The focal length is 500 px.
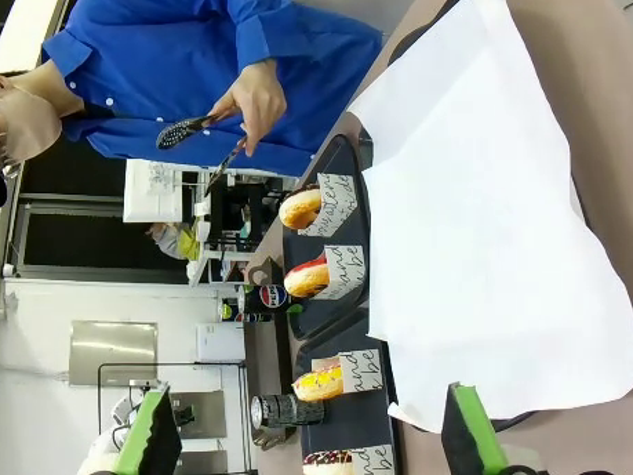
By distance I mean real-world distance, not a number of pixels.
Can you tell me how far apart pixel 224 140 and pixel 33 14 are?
3.459 m

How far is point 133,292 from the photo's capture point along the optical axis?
9.423 ft

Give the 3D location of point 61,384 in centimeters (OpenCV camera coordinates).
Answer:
(-147.1, 84.0, 253.7)

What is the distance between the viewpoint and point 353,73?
872 mm

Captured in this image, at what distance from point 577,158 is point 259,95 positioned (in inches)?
17.71

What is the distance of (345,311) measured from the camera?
0.725 meters

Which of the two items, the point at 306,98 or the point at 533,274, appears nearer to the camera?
the point at 533,274

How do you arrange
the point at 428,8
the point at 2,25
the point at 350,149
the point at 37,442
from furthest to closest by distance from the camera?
the point at 2,25, the point at 37,442, the point at 350,149, the point at 428,8

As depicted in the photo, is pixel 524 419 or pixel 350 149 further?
pixel 350 149

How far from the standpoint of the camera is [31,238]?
3.148 m

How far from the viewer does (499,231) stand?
382 mm

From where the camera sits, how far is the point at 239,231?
90.74 inches

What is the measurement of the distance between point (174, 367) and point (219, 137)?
2.260 m

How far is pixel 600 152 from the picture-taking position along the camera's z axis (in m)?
0.324

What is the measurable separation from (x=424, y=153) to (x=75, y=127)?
647 mm

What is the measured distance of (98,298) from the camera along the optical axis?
2.790m

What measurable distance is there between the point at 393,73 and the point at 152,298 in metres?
2.633

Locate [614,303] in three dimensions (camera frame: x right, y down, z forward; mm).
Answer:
(189, 39, 276)

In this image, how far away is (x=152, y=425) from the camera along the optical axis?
11.1 cm

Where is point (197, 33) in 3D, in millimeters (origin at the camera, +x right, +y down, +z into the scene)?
(-195, -342, 774)

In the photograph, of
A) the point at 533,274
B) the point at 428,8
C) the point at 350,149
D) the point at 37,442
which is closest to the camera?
the point at 533,274

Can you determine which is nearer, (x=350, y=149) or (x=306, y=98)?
(x=350, y=149)

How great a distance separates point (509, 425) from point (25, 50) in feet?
12.844
